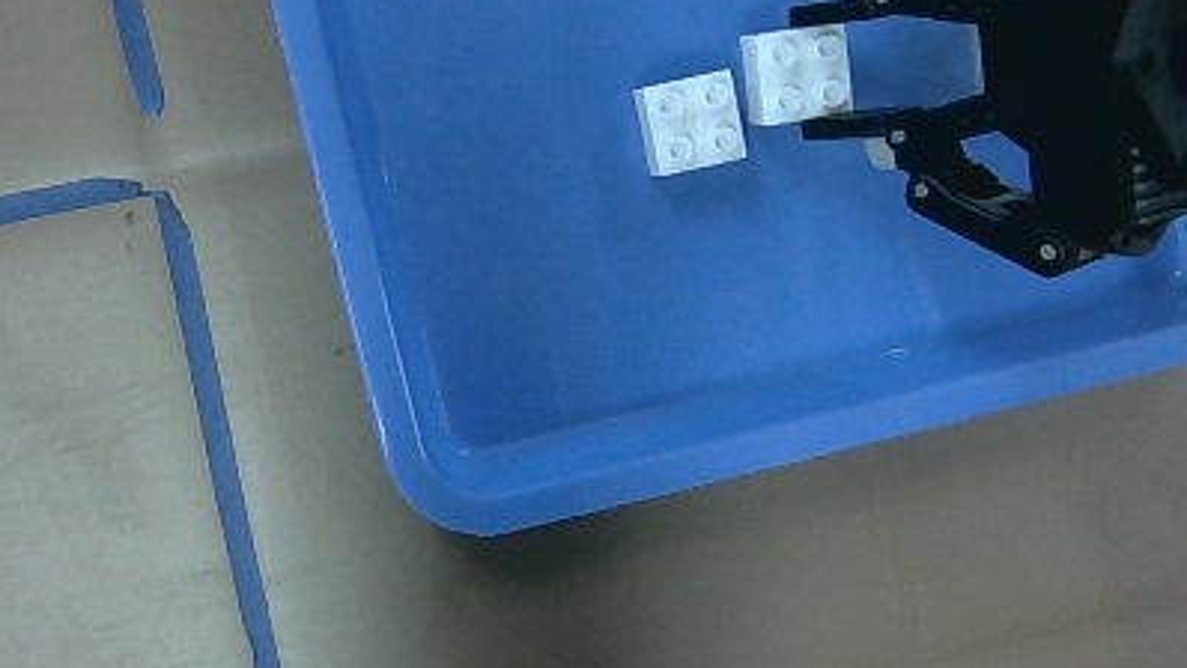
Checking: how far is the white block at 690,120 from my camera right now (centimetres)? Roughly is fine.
It's 49 centimetres away.
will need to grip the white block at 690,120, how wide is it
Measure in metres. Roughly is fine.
Around 0.03 metres, I'd say.
